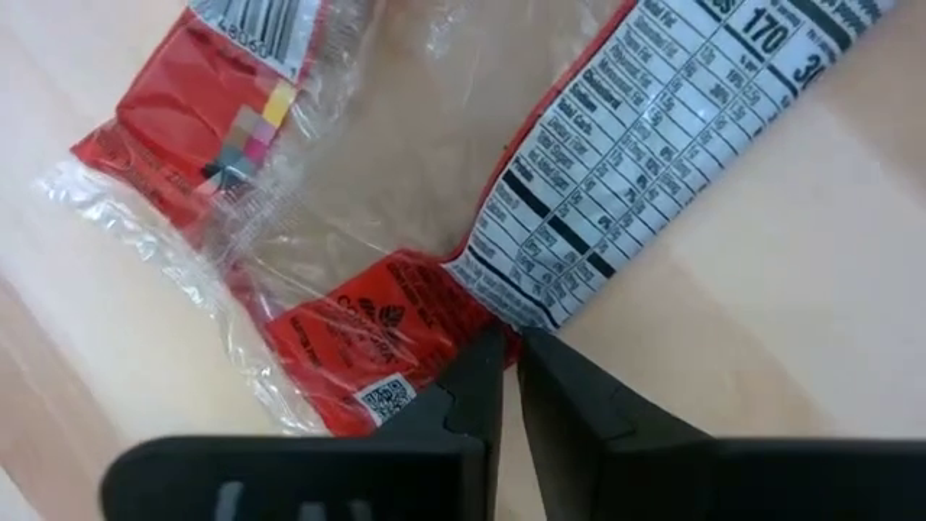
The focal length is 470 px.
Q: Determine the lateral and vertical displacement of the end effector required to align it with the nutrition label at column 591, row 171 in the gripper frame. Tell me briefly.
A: Just 1 centimetre to the right and 4 centimetres up.
